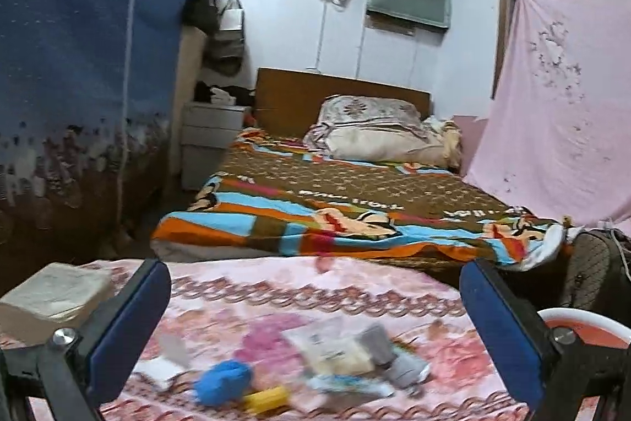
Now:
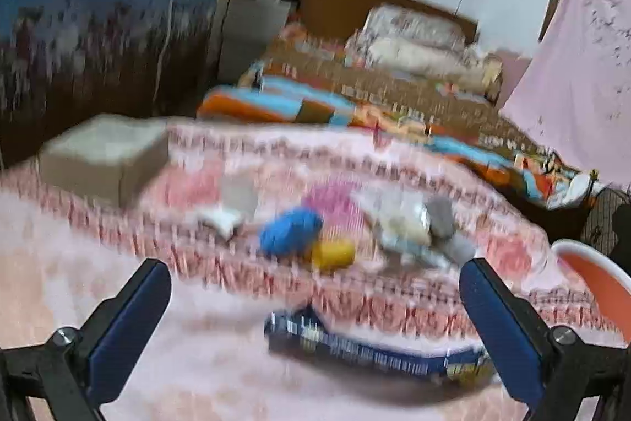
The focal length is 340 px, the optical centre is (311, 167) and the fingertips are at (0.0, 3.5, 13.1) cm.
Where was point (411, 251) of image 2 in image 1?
[348, 385]
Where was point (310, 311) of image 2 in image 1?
out of view
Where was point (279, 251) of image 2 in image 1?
[212, 404]
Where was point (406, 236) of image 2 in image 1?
[343, 372]
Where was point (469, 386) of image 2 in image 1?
out of view
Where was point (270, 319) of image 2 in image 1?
out of view
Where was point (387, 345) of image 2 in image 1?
out of view
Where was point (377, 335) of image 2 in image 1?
out of view
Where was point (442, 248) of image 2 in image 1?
[385, 374]
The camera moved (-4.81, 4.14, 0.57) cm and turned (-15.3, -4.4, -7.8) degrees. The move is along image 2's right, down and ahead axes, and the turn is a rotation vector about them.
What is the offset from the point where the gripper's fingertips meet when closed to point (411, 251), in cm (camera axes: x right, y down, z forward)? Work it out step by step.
Same point in image 1: (348, 385)
Lens distortion: too large to triangulate
Depth ≈ 23.9 cm
Right of the camera ≈ 7.4 cm
Down from the camera ≈ 6.2 cm
From the fingertips = (right, down, depth) - fingertips = (7.4, 6.2, 23.9) - (0.0, 3.5, 13.1) = (7.4, 2.7, 10.8) cm
If I closed now, would that point be between the fingertips? no
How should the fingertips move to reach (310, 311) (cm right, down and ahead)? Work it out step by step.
Same point in image 1: out of view, so can't triangulate
Depth ≈ 16.6 cm
Right of the camera ≈ -0.1 cm
Down from the camera ≈ 7.5 cm
From the fingertips = (right, down, depth) - fingertips = (-0.1, 7.5, 16.6) - (0.0, 3.5, 13.1) = (-0.1, 4.0, 3.5) cm
If I closed now, would that point be between the fingertips? no
